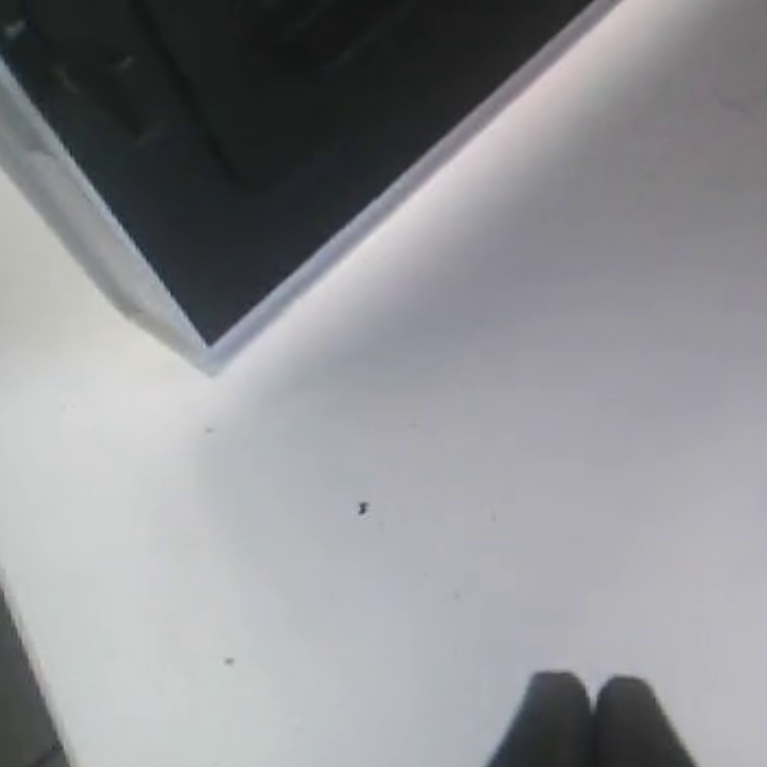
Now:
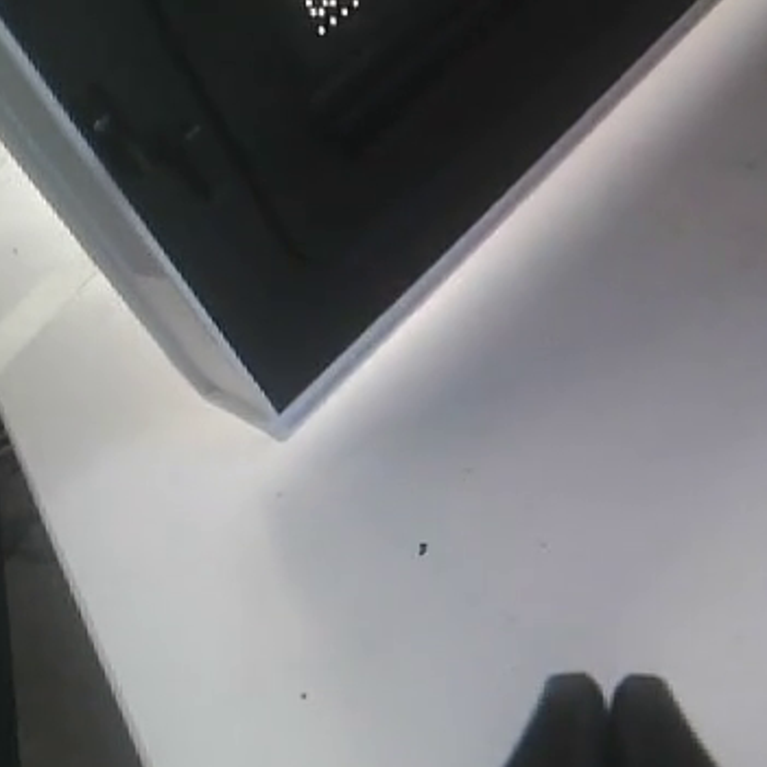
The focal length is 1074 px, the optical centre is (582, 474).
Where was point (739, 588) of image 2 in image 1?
[697, 587]
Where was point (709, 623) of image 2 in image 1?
[663, 623]
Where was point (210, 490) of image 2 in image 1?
[130, 421]
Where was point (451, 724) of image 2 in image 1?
[386, 712]
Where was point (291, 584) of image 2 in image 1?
[218, 539]
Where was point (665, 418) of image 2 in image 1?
[630, 387]
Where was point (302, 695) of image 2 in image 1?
[226, 667]
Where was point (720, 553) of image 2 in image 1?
[679, 546]
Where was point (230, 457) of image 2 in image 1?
[153, 385]
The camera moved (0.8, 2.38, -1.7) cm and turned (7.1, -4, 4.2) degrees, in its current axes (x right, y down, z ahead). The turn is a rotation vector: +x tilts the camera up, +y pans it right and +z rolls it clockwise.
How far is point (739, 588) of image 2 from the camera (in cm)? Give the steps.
Match in image 1: (697, 587)
Lens distortion: small
With the camera's turn undone = (697, 587) rotated by (-7.1, 4, -4.2) degrees = (790, 714)
Disparity in y = 714 − 588 = 126 px
Pixels from centre = 714 − 474 = 240 px
Depth = (focal length × move down − pixels from centre × move ahead) / disparity = (1074 × 2.38 − 240 × (-1.7)) / 126 = (2556.12 − (-408)) / 126 = 2964.12 / 126 = 23.5 cm
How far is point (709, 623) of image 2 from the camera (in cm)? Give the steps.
Match in image 1: (663, 623)
Lens distortion: small
With the camera's turn undone = (663, 623) rotated by (-7.1, 4, -4.2) degrees = (758, 754)
Disparity in y = 754 − 623 = 131 px
Pixels from centre = 754 − 474 = 280 px
Depth = (focal length × move down − pixels from centre × move ahead) / disparity = (1074 × 2.38 − 280 × (-1.7)) / 131 = (2556.12 − (-476)) / 131 = 3032.12 / 131 = 23.1 cm
